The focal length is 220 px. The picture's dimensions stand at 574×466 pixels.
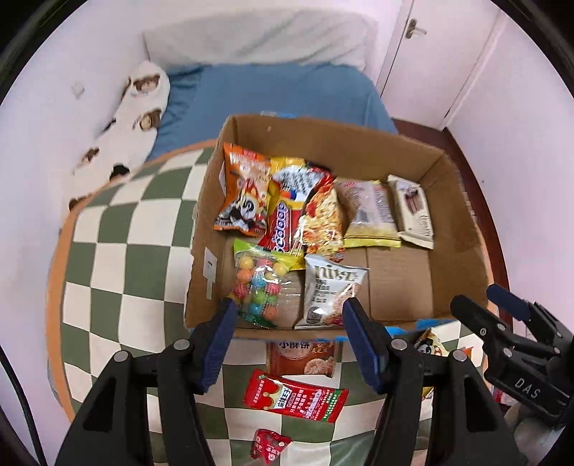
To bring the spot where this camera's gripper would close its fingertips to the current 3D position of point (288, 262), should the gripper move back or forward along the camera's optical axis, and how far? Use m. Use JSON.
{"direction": "forward", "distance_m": 0.125}

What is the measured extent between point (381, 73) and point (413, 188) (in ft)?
5.323

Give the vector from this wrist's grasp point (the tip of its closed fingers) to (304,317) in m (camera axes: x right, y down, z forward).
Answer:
(0.019, 0.050, 0.112)

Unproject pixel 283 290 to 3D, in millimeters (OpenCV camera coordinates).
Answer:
(-6, 58, 268)

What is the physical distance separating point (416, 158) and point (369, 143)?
89mm

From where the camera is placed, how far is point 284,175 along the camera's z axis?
0.291 m

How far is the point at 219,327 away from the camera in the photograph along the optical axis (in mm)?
92

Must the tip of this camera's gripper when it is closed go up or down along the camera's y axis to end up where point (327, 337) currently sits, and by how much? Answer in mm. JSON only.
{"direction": "down", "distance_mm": 44}

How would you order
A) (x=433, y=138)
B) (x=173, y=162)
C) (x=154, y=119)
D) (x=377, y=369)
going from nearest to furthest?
1. (x=377, y=369)
2. (x=173, y=162)
3. (x=154, y=119)
4. (x=433, y=138)

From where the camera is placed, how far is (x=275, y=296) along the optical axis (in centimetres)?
24.4

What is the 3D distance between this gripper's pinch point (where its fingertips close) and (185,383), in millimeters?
82

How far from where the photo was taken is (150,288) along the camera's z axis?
250 mm

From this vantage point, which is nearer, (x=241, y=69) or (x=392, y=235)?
(x=392, y=235)

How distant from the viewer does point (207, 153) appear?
0.351 meters

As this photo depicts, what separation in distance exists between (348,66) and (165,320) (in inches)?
65.39

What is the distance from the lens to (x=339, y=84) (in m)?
1.001

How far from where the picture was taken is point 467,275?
0.749 ft

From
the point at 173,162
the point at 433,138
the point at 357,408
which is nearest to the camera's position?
the point at 357,408

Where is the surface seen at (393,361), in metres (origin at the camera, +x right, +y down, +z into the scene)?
(0.041, 0.046, 0.070)

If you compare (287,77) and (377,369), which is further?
(287,77)

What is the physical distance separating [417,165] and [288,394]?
1.297 ft

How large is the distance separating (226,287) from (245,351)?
86 mm

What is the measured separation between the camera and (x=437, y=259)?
0.292m

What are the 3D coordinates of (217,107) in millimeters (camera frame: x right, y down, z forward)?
(-356, -681, 905)

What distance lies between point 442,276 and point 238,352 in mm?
315

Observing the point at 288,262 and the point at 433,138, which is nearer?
the point at 288,262

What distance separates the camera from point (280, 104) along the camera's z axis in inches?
36.18
